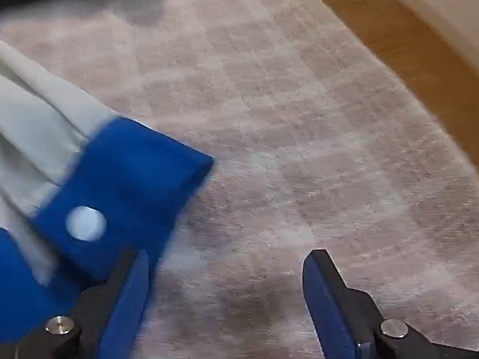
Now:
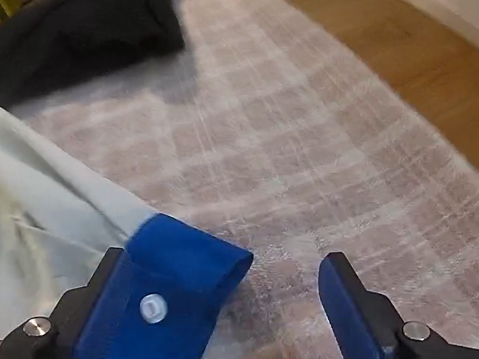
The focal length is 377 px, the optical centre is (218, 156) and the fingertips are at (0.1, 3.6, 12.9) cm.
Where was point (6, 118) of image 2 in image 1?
out of view
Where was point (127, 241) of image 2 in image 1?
[83, 141]
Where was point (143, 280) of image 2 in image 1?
[96, 183]
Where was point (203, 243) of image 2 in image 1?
[164, 145]
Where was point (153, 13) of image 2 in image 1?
out of view
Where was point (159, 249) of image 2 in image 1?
[117, 148]
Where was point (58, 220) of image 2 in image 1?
[15, 121]
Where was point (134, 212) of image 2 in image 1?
[94, 113]
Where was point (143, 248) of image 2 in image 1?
[101, 147]
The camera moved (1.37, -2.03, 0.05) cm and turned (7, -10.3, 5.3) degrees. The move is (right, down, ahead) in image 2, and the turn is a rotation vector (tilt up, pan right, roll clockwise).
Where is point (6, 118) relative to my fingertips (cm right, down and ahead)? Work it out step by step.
Match in image 1: out of view, so can't triangulate
Estimated depth ≈ 21.6 cm
Right of the camera ≈ -13.7 cm
Down from the camera ≈ -2.5 cm
From the fingertips = (right, down, depth) − fingertips = (-13.7, -2.5, 21.6) − (0.1, 3.6, 12.9) = (-13.8, -6.1, 8.7) cm
Would the fingertips close on that exact spot? no
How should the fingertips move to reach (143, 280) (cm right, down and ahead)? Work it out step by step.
Match in image 1: (96, 183)
Lens distortion: too large to triangulate
Estimated depth ≈ 14.6 cm
Right of the camera ≈ -3.0 cm
Down from the camera ≈ 5.1 cm
From the fingertips = (right, down, depth) − fingertips = (-3.0, 5.1, 14.6) − (0.1, 3.6, 12.9) = (-3.1, 1.5, 1.7) cm
Would the fingertips close on that exact spot? no
